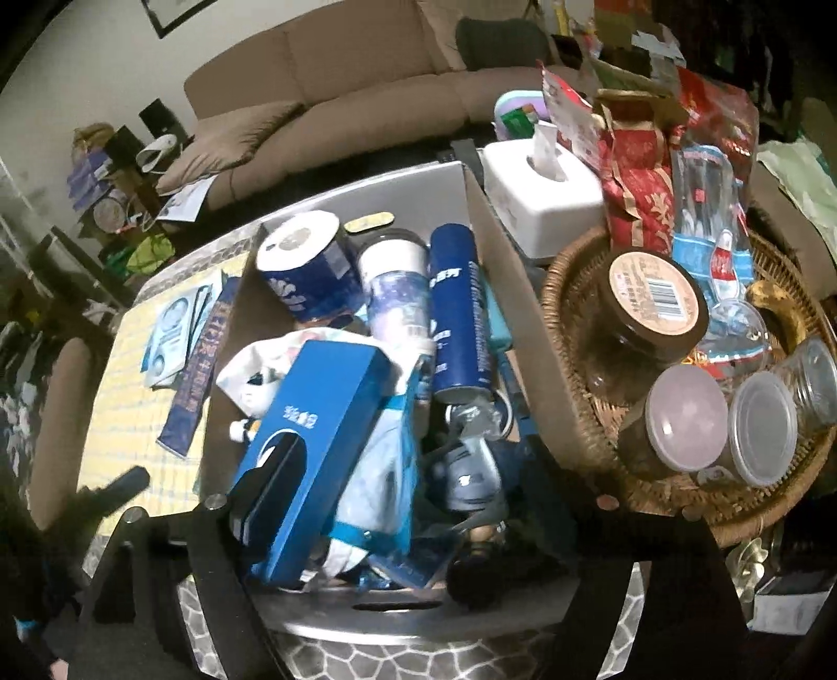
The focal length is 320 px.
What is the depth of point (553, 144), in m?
0.277
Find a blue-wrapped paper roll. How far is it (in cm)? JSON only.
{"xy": [308, 267], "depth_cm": 29.3}
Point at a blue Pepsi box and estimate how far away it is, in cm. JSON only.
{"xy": [314, 434], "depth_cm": 18.3}
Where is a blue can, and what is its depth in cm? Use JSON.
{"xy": [460, 319], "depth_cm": 25.8}
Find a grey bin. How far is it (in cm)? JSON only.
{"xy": [403, 194], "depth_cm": 34.4}
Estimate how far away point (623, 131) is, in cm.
18.9
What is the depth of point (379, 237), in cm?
31.2
